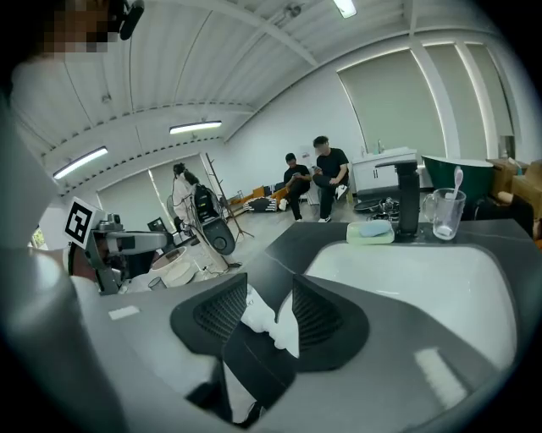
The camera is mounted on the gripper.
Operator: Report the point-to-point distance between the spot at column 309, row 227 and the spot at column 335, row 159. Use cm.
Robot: Roughly 179 centimetres in a straight line.
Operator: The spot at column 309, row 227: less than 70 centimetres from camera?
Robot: yes
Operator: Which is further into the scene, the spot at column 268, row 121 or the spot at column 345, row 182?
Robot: The spot at column 268, row 121.
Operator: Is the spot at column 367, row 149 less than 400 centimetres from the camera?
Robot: yes
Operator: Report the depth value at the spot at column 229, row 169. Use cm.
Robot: The spot at column 229, row 169 sits about 440 centimetres away.
